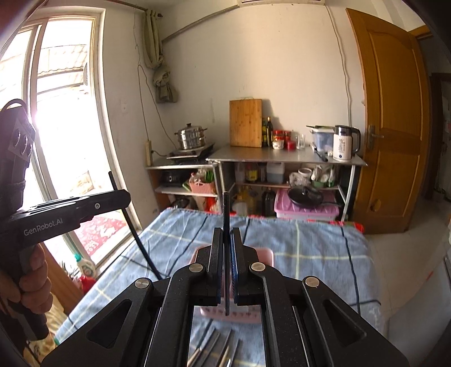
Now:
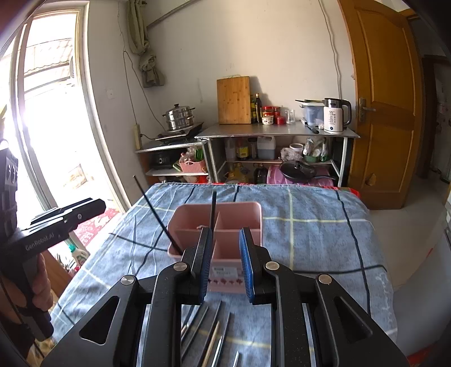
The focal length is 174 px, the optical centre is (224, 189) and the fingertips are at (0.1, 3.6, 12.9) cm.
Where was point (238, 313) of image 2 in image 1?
[245, 340]
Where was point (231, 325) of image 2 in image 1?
[239, 349]
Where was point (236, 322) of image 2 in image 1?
[244, 347]
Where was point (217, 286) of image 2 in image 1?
[228, 317]
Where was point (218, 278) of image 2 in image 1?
[231, 311]
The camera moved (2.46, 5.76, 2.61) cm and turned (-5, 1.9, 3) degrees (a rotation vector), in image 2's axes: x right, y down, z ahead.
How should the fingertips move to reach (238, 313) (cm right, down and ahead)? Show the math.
In image 1: (245, 340)
Lens distortion: too large to triangulate
Depth by eye ≈ 24.2 cm
Right of the camera ≈ 2.3 cm
Down from the camera ≈ 21.3 cm
Offset = (right, down, depth) − fingertips = (2.3, 21.3, 24.2) − (0.1, 3.6, 12.9) = (2.2, 17.7, 11.3) cm
If I closed now, would that point be between the fingertips? no
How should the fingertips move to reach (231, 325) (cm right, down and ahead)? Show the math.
In image 1: (239, 349)
Lens distortion: too large to triangulate
Depth by eye ≈ 22.5 cm
Right of the camera ≈ 1.2 cm
Down from the camera ≈ 22.7 cm
Offset = (right, down, depth) − fingertips = (1.2, 22.7, 22.5) − (0.1, 3.6, 12.9) = (1.1, 19.1, 9.6) cm
If I closed now, would that point be between the fingertips? no
